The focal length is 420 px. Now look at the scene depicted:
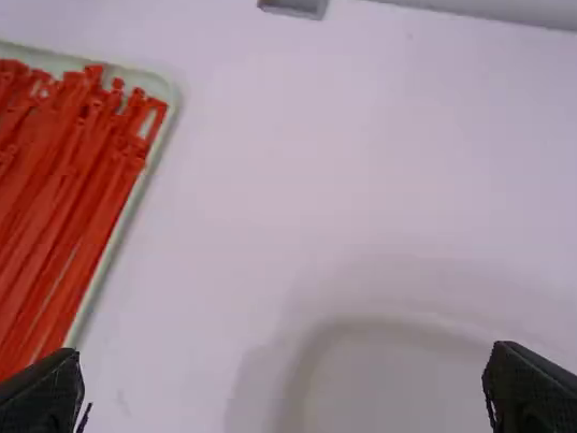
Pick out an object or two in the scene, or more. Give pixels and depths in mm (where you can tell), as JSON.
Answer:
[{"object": "dish", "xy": [402, 381], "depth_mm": 272}, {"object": "ties", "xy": [25, 187]}]

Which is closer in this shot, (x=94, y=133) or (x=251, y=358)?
(x=251, y=358)

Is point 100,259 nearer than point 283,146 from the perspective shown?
Yes

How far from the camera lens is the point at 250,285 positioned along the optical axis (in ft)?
0.996

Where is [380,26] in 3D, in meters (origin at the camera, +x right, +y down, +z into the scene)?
(0.083, -0.170, 0.375)

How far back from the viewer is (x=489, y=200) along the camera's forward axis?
0.312 meters

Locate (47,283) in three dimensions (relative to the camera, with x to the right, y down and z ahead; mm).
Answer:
(-180, 50, 311)

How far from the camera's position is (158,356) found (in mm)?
291

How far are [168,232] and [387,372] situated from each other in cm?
18.6

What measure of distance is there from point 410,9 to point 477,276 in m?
0.246

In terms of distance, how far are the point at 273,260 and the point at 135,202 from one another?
121 mm

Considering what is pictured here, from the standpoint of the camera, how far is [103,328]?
0.988 ft

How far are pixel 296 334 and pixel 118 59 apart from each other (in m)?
0.295

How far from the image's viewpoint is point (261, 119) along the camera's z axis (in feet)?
1.150

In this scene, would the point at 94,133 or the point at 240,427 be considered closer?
the point at 240,427

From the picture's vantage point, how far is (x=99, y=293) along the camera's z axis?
1.016 ft

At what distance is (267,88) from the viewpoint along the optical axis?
14.22 inches

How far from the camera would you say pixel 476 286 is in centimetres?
29.1
